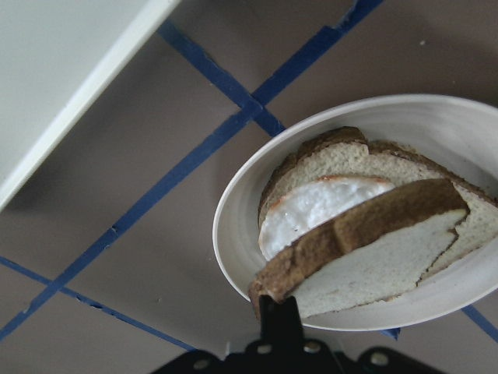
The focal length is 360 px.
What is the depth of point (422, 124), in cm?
18.3
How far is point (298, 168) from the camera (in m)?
0.195
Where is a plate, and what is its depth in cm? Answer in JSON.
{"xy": [454, 130], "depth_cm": 18.3}
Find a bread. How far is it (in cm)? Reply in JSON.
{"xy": [369, 255], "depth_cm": 15.0}
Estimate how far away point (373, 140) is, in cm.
19.0
